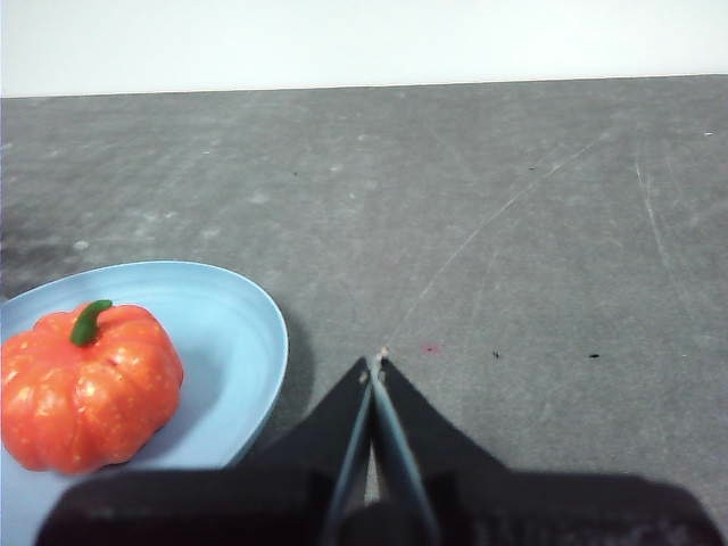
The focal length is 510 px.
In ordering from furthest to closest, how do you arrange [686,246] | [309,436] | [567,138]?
[567,138]
[686,246]
[309,436]

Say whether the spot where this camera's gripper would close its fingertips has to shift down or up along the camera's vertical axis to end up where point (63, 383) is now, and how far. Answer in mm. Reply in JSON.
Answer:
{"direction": "down", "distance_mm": 21}

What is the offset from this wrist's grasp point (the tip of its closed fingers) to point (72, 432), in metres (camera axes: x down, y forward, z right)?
(0.040, 0.076, -0.122)

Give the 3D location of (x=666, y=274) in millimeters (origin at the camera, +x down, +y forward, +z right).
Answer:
(2, 337, 192)

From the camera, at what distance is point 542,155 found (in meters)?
0.503

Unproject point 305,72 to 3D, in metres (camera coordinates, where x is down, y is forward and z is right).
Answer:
(-0.285, 0.735, -0.097)

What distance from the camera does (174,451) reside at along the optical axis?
24.7 centimetres

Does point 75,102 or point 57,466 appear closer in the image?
point 57,466

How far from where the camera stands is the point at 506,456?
236mm

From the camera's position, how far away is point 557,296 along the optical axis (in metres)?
0.326

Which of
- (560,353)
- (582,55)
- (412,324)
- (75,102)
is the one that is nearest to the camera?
(560,353)

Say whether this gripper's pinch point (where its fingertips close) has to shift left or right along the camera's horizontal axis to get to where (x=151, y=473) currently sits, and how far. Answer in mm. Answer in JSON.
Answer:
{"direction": "left", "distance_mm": 24}

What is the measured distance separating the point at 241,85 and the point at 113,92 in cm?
20.1

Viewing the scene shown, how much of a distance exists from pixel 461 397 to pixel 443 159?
0.989 ft

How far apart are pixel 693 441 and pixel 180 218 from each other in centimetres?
39.1

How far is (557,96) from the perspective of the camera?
2.120ft

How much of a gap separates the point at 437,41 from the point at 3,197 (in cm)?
54.0

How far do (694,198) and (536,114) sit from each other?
0.232 metres

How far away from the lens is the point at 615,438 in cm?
24.1

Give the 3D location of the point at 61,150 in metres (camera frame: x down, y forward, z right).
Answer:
(-0.137, 0.584, -0.353)

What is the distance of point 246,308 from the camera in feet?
1.028

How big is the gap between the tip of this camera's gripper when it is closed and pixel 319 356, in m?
0.167

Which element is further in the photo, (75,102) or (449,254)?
(75,102)

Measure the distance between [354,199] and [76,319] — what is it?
256 mm

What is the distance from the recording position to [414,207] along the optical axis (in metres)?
0.432

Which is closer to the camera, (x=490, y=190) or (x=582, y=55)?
(x=490, y=190)

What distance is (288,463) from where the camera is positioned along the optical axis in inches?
3.10
